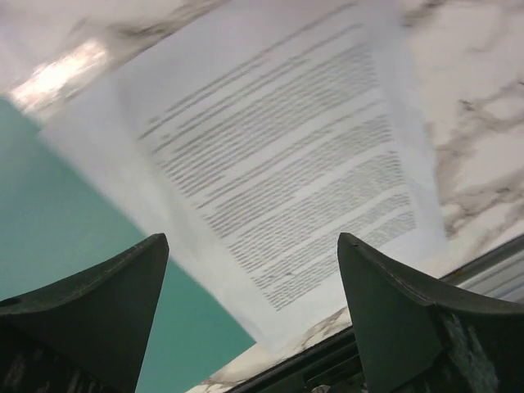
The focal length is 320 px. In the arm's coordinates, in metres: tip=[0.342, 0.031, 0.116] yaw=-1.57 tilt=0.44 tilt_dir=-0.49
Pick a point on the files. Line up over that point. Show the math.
Files: pixel (286, 156)
Spot straight below the gripper: (225, 162)
Gap right in the picture: about 0.048 m
Gap up in the picture: about 0.000 m
Picture right, in the arm's axes = (cos(yaw), sin(yaw)) = (cos(-1.57), sin(-1.57)) = (0.001, -1.000)
Picture up, in the arm's axes = (-sin(yaw), cos(yaw)) = (1.000, 0.001)
Move = gap right * picture right + gap up * picture up = 0.048 * (0.001, -1.000) + 0.000 * (1.000, 0.001) = (0.000, -0.048) m
Target = tip + move = (0.342, 0.031) + (0.000, -0.048) = (0.342, -0.017) m
Distance to move = sqrt(0.000^2 + (-0.048)^2) = 0.048 m
Already lined up (within 0.02 m)? 0.048 >= 0.02, so no
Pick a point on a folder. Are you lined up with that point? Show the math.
Folder: pixel (74, 246)
Spot straight below the gripper: (225, 162)
Gap right in the picture: about -0.118 m
Gap up in the picture: about -0.056 m
Picture right, in the arm's axes = (cos(yaw), sin(yaw)) = (cos(-1.57), sin(-1.57)) = (0.001, -1.000)
Picture up, in the arm's axes = (-sin(yaw), cos(yaw)) = (1.000, 0.001)
Move = gap right * picture right + gap up * picture up = -0.118 * (0.001, -1.000) + (-0.056) * (1.000, 0.001) = (-0.056, 0.118) m
Target = tip + move = (0.342, 0.031) + (-0.056, 0.118) = (0.286, 0.149) m
Distance to move = sqrt((-0.056)^2 + 0.118^2) = 0.131 m
Lined up (within 0.02 m)? 0.131 >= 0.02, so no
